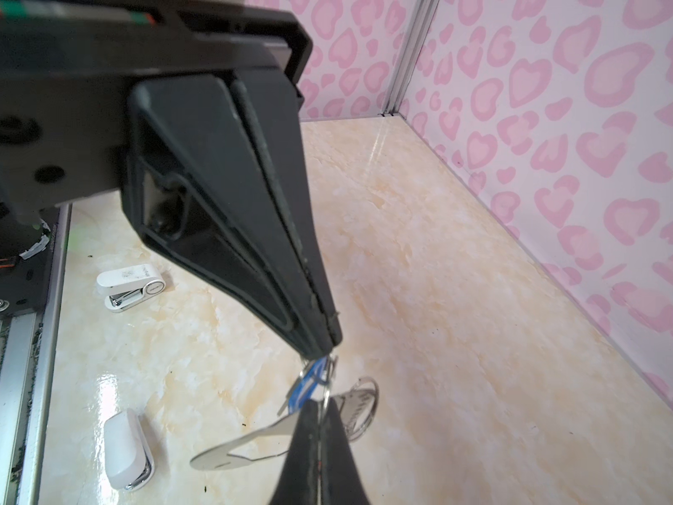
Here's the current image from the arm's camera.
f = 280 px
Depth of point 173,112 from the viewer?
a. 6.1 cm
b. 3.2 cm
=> a
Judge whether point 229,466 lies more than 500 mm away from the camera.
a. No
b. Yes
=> a
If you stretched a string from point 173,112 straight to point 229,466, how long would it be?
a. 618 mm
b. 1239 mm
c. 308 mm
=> c
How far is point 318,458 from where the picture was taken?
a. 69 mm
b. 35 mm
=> a
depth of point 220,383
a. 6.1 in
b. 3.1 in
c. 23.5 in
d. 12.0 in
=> d
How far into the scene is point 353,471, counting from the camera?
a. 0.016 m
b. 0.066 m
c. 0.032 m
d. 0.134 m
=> b
